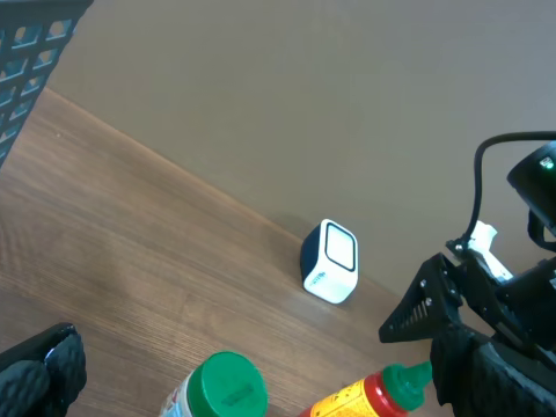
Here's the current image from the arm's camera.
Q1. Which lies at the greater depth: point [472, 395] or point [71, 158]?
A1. point [71, 158]

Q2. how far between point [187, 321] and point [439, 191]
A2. 52.4 centimetres

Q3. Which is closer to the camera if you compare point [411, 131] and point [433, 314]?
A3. point [433, 314]

